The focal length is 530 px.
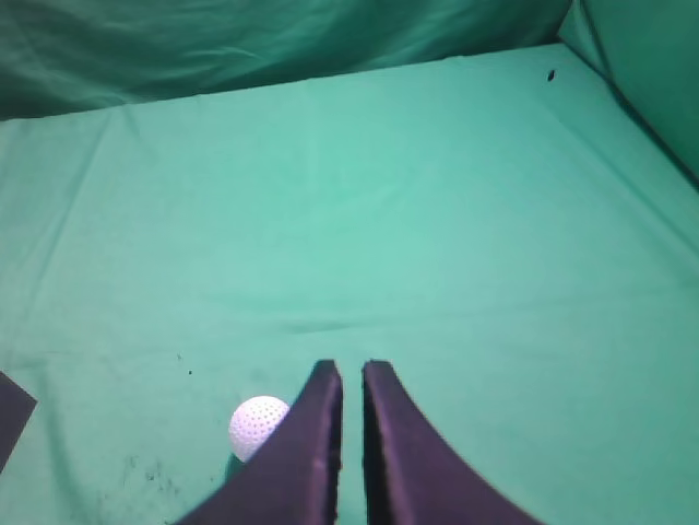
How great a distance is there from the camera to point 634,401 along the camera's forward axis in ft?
1.070

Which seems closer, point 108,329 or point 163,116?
point 108,329

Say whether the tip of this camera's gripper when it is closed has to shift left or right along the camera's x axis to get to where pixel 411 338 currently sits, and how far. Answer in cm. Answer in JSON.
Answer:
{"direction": "right", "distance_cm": 4.3}

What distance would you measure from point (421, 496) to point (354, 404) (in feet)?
0.953

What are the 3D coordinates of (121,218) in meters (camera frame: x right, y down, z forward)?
(-0.218, -0.023, 0.509)

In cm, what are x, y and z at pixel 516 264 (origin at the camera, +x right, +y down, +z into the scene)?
(12.5, 1.6, 41.0)

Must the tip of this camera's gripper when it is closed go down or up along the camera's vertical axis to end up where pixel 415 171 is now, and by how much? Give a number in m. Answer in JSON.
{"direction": "up", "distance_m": 0.092}

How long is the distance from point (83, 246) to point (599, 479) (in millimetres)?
443

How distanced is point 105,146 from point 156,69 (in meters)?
0.127

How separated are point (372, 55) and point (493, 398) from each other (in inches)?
18.20

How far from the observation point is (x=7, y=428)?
1.164 feet

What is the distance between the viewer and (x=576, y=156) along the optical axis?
485mm

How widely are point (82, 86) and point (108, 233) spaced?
0.279 metres

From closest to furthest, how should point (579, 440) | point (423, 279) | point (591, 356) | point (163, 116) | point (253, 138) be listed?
point (579, 440), point (591, 356), point (423, 279), point (253, 138), point (163, 116)

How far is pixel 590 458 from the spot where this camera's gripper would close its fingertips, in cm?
25.1

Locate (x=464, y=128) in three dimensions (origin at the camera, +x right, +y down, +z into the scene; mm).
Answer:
(113, -114, 536)

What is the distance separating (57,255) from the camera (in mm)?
485

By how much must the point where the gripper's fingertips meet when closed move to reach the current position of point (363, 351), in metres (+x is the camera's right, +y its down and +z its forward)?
(0.009, 0.051, 0.254)

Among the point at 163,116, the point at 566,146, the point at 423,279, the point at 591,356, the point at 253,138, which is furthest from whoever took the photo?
the point at 163,116

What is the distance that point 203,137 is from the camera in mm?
586

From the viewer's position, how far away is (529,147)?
0.504 metres

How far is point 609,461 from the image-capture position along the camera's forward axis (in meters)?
0.305

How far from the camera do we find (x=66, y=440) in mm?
359

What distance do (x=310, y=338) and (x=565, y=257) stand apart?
201 millimetres

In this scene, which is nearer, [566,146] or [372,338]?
[372,338]

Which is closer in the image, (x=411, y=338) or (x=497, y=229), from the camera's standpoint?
(x=411, y=338)

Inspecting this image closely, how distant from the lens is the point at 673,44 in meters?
0.438
